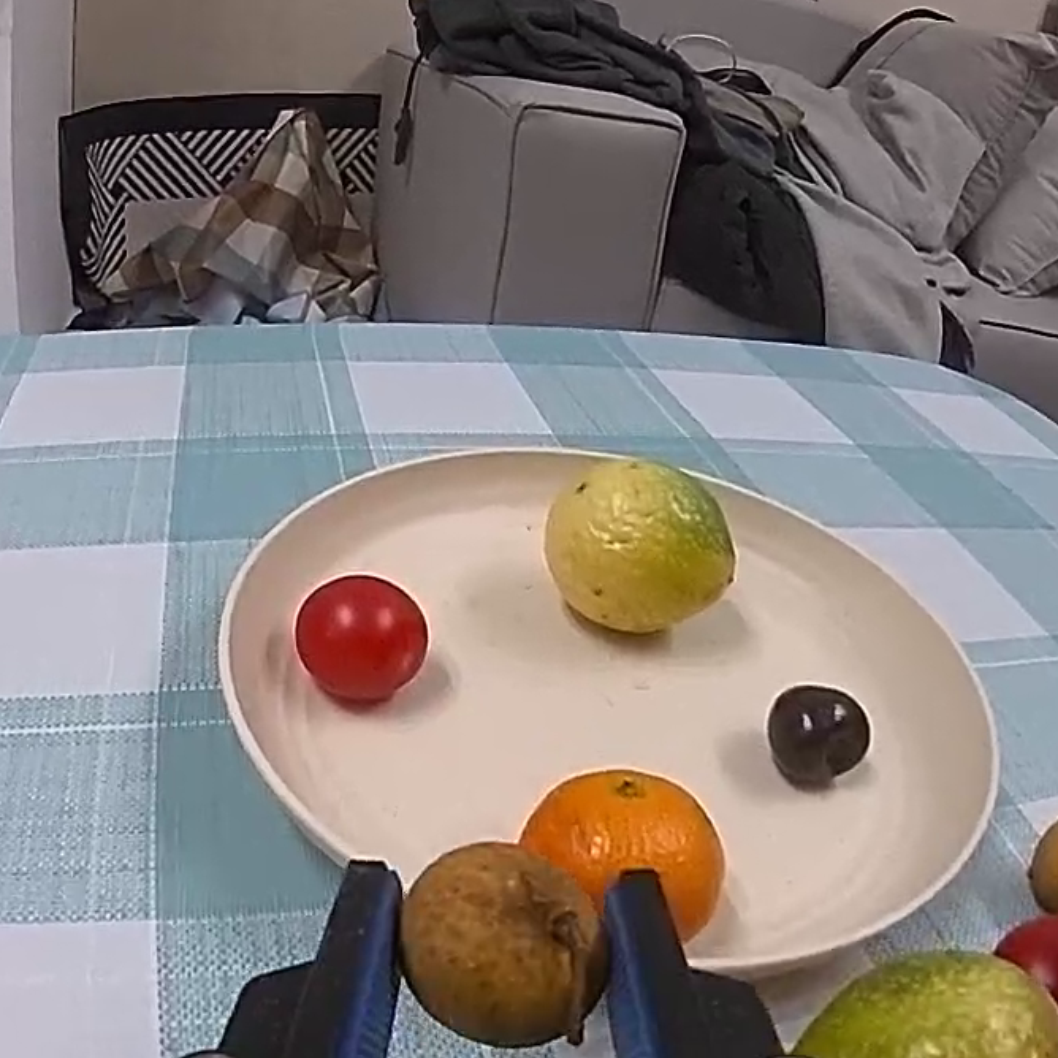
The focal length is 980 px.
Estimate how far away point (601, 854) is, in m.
0.171
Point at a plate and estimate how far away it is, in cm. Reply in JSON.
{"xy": [523, 696], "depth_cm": 25.3}
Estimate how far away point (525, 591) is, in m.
0.290
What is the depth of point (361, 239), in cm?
154.5
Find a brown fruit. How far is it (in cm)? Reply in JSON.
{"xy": [506, 946], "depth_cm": 10.9}
